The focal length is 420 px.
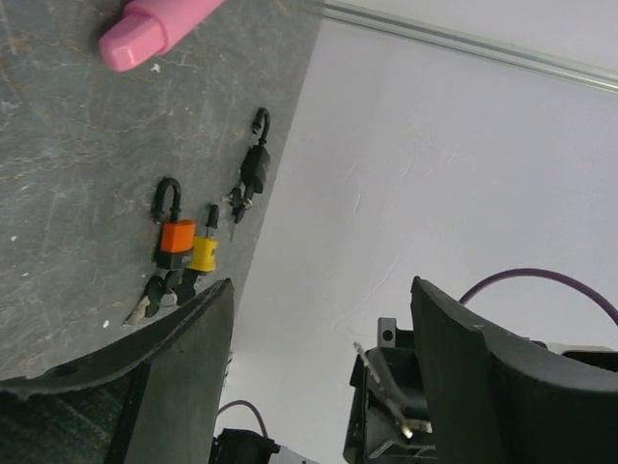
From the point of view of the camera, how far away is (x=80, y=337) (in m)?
0.313

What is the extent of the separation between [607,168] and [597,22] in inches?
10.65

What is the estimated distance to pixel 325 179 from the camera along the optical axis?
844 mm

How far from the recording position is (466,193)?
819 mm

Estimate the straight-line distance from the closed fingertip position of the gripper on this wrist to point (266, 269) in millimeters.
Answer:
710

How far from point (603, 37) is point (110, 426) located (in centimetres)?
97.6

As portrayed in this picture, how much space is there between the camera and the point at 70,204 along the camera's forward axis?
0.859 feet

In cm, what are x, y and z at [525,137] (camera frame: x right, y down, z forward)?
(43.1, -18.8, 81.0)

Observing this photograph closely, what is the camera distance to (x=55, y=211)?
0.251m

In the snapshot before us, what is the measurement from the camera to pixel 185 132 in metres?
0.386

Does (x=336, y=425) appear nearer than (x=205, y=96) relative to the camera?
No

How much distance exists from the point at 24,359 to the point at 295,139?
663 millimetres

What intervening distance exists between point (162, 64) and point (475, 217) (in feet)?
2.209

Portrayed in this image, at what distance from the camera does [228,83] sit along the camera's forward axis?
0.448 meters

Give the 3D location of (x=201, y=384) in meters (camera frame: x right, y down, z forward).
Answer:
(-0.027, 0.039, 0.107)

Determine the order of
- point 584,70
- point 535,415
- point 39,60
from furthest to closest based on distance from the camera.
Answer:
point 584,70 → point 39,60 → point 535,415

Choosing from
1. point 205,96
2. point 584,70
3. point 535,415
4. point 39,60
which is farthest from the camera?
point 584,70

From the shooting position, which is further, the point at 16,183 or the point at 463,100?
the point at 463,100

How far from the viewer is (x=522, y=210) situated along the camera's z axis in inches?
31.80

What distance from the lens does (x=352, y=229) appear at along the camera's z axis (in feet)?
2.751

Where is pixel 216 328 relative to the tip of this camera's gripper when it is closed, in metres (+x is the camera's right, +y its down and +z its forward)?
(-0.032, 0.009, -0.026)

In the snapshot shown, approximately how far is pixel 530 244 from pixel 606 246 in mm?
148

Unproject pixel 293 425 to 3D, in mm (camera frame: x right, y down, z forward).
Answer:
(-32, 392, 844)

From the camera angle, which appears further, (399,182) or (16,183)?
(399,182)

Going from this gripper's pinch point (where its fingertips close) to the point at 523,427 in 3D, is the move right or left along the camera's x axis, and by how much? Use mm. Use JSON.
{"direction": "right", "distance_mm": 28}

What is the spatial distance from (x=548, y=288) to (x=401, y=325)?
29.9 centimetres

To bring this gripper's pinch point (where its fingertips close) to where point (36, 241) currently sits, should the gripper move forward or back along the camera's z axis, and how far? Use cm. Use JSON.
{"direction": "forward", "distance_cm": 9.3}
